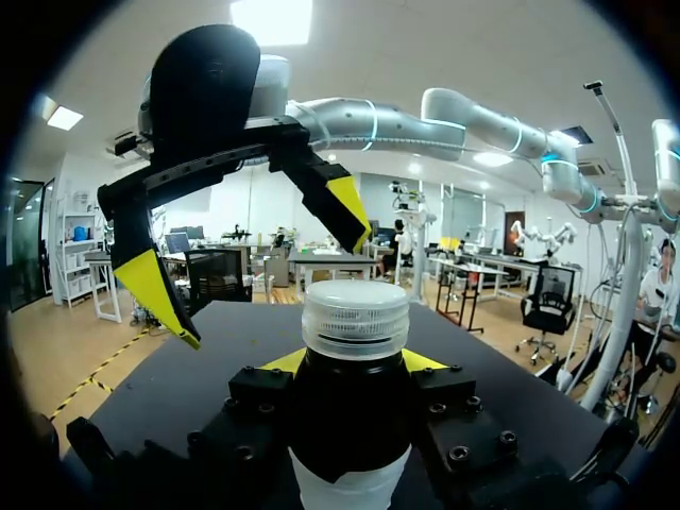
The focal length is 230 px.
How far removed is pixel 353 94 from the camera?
195.1 centimetres

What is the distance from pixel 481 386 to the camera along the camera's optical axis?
0.272m

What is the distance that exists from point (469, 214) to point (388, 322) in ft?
19.029

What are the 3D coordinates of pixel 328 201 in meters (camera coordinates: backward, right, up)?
(-0.127, -0.012, 0.036)

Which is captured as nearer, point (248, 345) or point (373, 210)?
point (248, 345)

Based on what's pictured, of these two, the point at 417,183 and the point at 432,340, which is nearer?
the point at 432,340

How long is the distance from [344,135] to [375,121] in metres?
0.072

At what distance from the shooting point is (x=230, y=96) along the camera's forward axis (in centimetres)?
9.0

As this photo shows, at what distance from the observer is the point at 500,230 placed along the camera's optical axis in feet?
16.070

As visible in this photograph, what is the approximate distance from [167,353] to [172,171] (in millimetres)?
378

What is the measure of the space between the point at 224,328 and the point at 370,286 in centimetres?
48.2

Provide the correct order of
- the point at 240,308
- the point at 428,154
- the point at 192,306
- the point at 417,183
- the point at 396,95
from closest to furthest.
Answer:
the point at 428,154, the point at 240,308, the point at 192,306, the point at 396,95, the point at 417,183

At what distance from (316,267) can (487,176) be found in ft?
14.695

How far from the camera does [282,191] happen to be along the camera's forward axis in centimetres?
442.6

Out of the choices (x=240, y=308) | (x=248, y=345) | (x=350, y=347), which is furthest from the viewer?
(x=240, y=308)

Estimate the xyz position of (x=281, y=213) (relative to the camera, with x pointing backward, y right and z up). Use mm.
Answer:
(-4502, -1426, 1062)

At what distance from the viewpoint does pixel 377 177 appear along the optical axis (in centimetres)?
483.9

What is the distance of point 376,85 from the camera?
70.20 inches

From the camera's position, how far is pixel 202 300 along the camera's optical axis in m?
1.437

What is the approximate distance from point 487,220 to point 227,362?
6.093m

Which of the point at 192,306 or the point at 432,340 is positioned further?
the point at 192,306

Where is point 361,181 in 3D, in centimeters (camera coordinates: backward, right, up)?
(-479.3, 28.4, 184.0)

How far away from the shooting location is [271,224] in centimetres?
448.7
